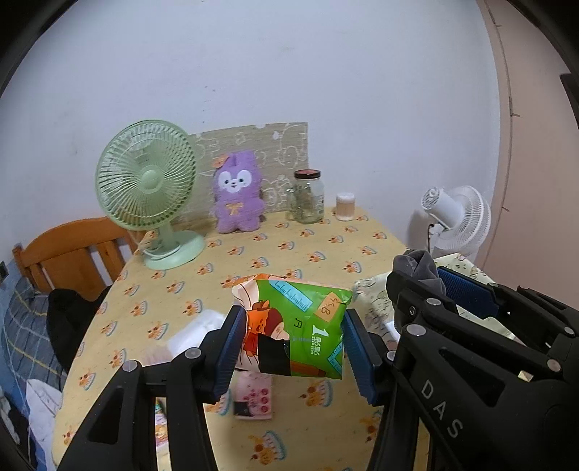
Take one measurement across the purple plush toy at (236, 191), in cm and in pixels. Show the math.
Actual size: about 12.4 cm
Edges: (214, 194), (260, 189)
Size in pixels = sqrt((260 - 214)^2 + (194 - 189)^2) = 46 px
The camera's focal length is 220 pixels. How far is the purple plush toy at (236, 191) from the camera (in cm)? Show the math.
Distance = focal length * actual size / size in pixels = 220 * 12.4 / 46 = 59.3 cm
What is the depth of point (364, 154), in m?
0.66
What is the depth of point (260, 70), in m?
0.47
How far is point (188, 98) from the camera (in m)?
0.47
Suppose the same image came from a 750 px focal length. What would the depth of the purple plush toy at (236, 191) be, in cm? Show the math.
Distance = focal length * actual size / size in pixels = 750 * 12.4 / 46 = 202.2 cm
